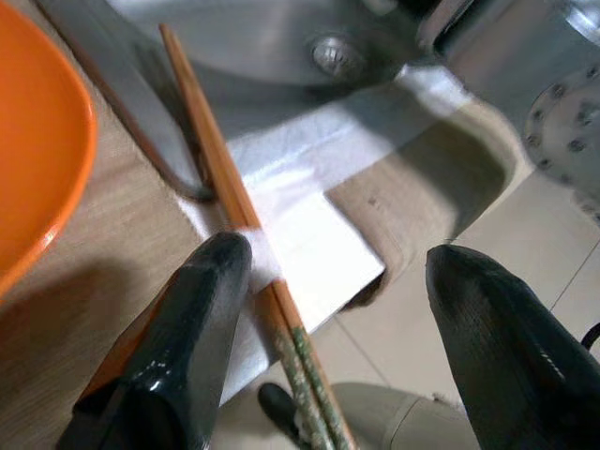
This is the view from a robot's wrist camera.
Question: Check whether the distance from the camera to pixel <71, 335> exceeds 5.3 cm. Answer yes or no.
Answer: Yes

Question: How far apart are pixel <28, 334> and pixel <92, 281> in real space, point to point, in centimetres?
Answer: Approximately 2.4 cm.

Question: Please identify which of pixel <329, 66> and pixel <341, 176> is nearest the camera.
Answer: pixel <341, 176>

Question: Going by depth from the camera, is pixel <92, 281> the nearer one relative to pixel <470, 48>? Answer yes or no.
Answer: Yes

